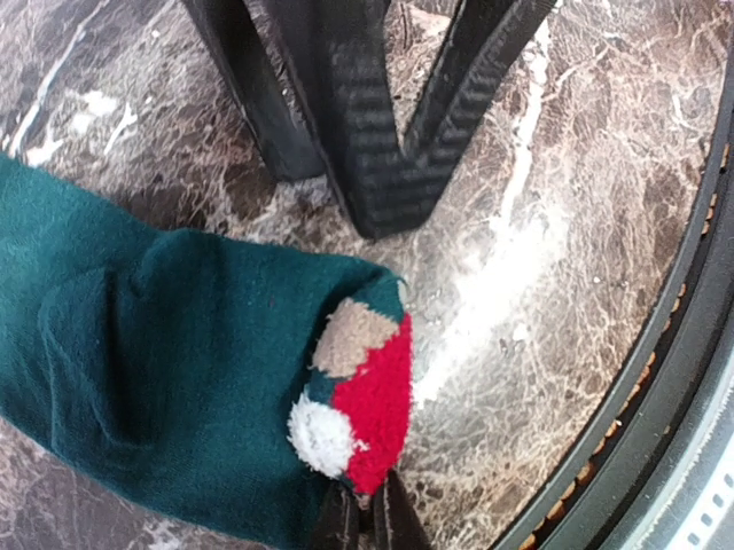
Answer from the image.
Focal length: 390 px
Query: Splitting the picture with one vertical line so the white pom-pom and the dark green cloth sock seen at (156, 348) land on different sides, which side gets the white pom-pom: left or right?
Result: right
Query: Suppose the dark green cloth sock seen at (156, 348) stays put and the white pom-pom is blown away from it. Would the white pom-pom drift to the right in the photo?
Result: yes
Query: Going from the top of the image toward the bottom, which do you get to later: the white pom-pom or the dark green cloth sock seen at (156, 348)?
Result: the white pom-pom
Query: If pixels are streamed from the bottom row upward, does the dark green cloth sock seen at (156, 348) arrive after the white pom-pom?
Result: yes
